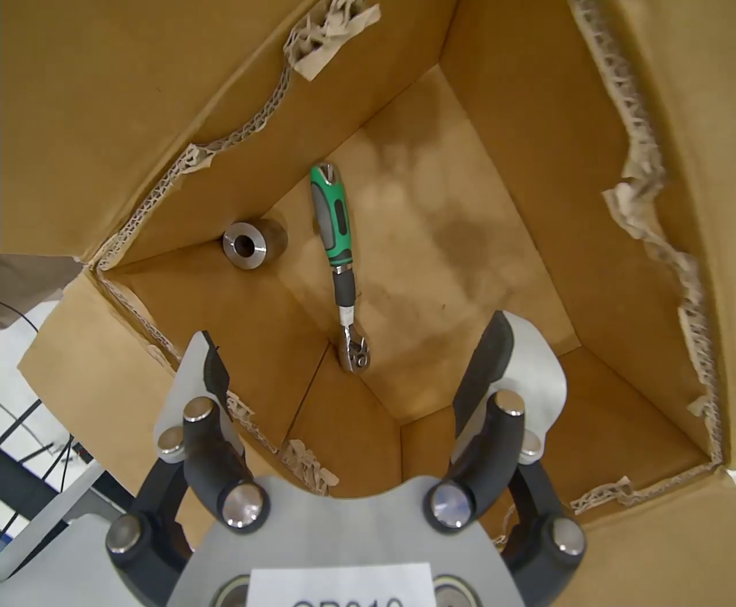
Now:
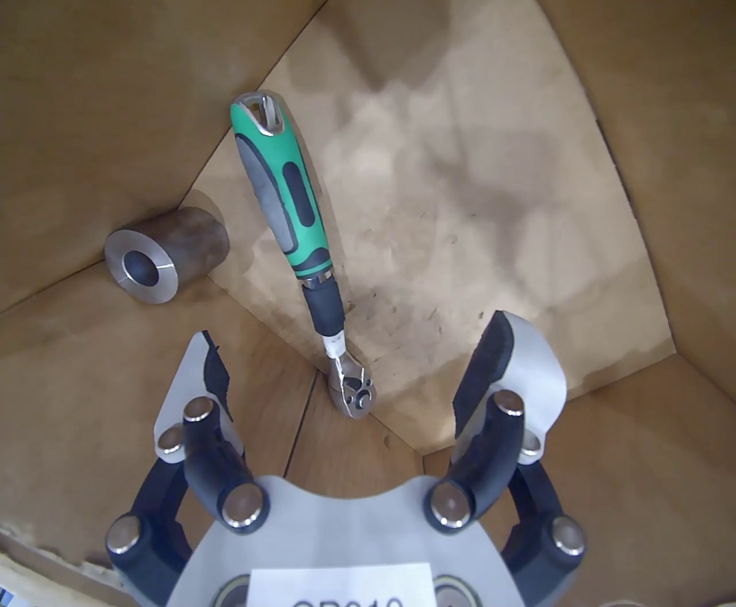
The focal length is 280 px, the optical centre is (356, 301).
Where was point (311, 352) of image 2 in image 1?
[327, 326]
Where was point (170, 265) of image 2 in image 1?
[263, 246]
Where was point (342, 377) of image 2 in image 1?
[349, 340]
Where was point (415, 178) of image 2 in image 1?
[406, 216]
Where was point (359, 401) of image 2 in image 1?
[358, 361]
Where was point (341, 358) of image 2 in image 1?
[350, 327]
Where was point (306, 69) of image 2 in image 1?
[353, 153]
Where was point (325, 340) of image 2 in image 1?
[341, 311]
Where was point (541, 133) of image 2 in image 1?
[477, 198]
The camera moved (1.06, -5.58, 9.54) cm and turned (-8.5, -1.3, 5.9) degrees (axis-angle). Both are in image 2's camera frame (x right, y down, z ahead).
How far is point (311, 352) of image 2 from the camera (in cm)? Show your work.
Match in image 1: (327, 326)
Lens distortion: small
With the camera's turn undone = (327, 326) rotated by (8.5, 1.3, -5.9) degrees = (334, 287)
Disparity in y = 287 - 352 = -65 px
Pixels from centre = 287 - 301 = -14 px
Depth = (focal length × move down - pixels from centre × move ahead) / disparity = (280 × (-5.58) - (-14) × 9.54) / (-65) = (-1562.4 - (-133.56)) / (-65) = -1428.84 / (-65) = 22.0 cm
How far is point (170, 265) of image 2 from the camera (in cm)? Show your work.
Match in image 1: (263, 246)
Lens distortion: small
With the camera's turn undone = (263, 246) rotated by (8.5, 1.3, -5.9) degrees = (259, 212)
Disparity in x = 259 - 170 = 89 px
Pixels from centre = 259 - 356 = -97 px
Depth = (focal length × move right - pixels from centre × move ahead) / disparity = (280 × 1.06 - (-97) × 9.54) / 89 = (296.8 - (-925.38)) / 89 = 1222.18 / 89 = 13.7 cm
